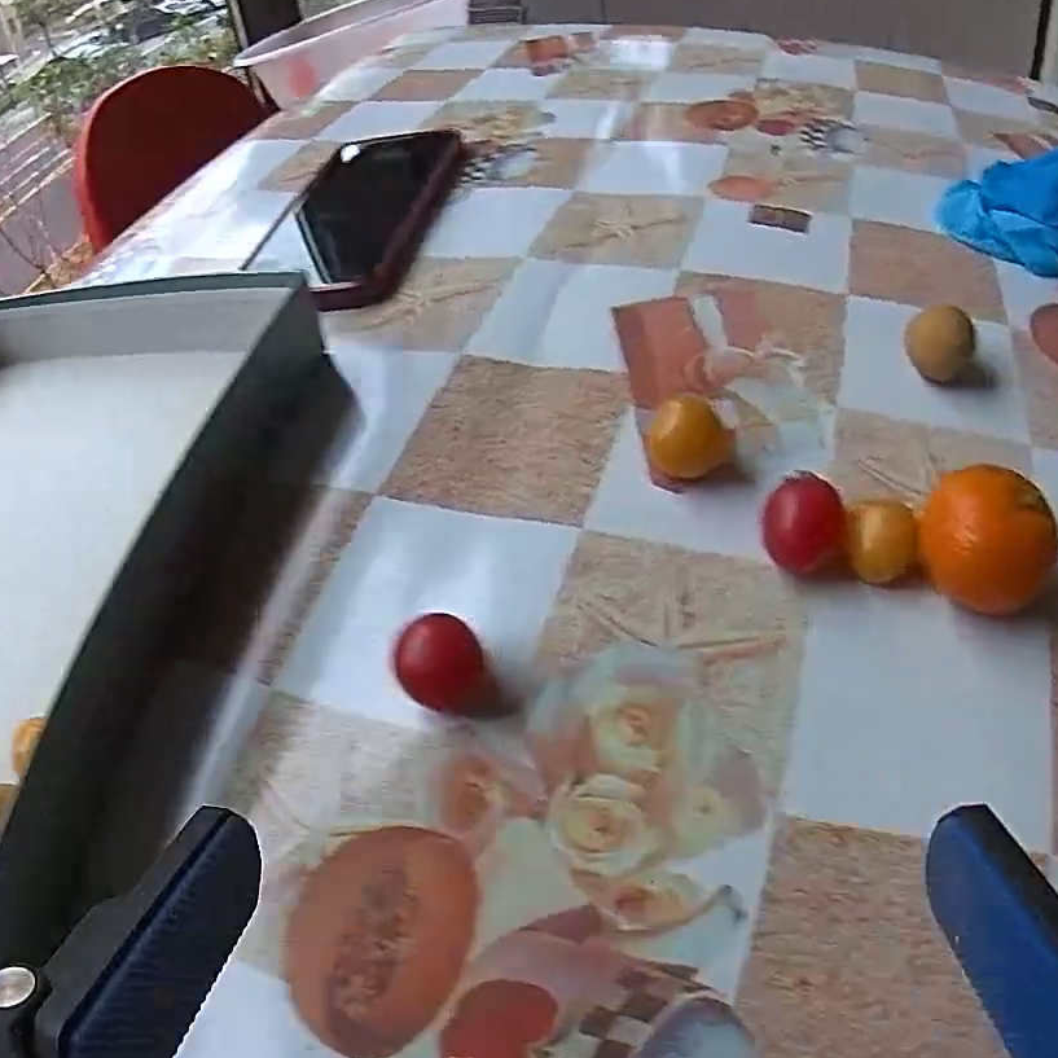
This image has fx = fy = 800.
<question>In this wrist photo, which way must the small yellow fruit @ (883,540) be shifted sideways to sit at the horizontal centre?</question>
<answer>left</answer>
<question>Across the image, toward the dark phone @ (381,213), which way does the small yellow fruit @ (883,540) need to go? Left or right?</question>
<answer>left</answer>
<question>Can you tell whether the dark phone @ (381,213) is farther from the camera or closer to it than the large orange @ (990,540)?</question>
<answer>farther</answer>
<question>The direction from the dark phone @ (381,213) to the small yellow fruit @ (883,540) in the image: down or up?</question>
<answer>down</answer>
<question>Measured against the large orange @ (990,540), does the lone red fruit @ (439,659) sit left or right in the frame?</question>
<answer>left</answer>
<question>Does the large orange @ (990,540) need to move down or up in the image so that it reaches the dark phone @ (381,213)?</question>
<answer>up</answer>
